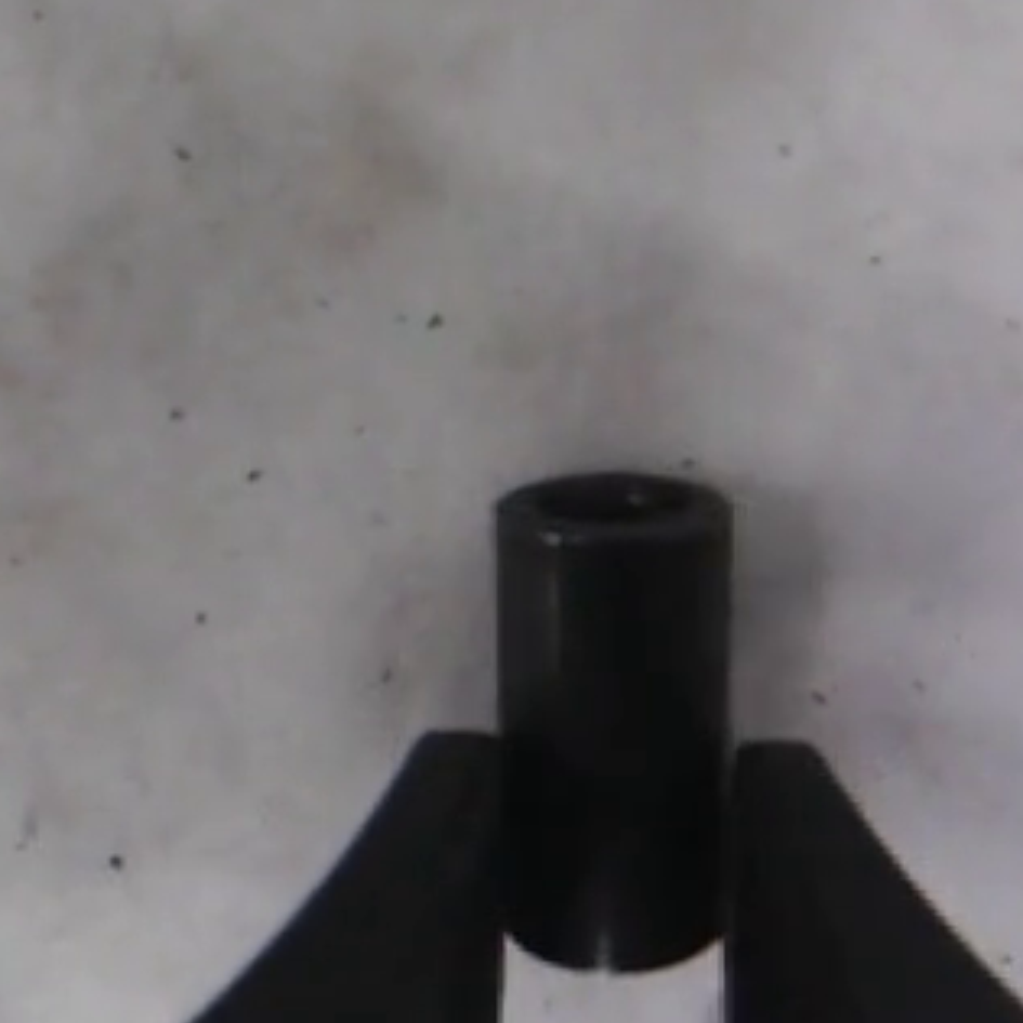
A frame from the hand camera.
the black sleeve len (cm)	4
